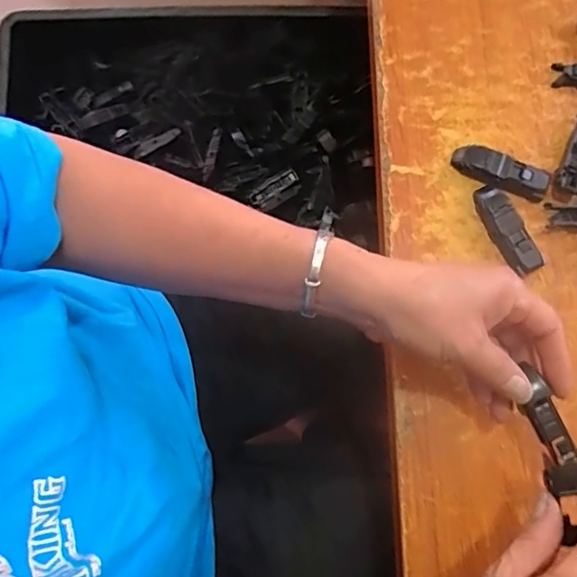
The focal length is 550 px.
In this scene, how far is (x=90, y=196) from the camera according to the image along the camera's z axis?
33.6 centimetres

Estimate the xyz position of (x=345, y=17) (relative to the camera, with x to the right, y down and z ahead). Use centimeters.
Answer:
(8.2, -38.2, 78.7)

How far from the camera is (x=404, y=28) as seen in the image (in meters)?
0.458

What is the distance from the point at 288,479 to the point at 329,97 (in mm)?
518

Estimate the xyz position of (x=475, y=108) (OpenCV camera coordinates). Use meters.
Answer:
(0.151, -0.144, 0.443)

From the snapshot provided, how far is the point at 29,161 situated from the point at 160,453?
201 millimetres

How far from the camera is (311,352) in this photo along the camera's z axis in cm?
53.0

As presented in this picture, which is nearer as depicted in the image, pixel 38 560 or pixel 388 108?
pixel 38 560

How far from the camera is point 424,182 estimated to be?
16.90 inches

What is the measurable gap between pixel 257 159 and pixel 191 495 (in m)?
0.502

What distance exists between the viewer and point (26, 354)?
29.2 centimetres

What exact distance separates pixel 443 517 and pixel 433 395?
0.084 meters

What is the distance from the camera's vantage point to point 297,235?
330 mm

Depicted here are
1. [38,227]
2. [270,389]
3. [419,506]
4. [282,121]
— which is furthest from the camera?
[282,121]

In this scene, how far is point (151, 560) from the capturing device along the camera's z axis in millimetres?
326

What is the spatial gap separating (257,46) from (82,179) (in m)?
0.559

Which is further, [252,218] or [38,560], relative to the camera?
[252,218]

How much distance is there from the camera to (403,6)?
0.461 m

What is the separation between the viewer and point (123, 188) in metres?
0.341

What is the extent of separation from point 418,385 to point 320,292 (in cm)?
12.1

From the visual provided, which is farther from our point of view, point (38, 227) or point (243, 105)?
point (243, 105)

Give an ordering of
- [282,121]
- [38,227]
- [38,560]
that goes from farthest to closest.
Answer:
[282,121]
[38,227]
[38,560]

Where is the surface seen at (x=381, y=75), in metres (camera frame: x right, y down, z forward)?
(0.076, -0.172, 0.448)
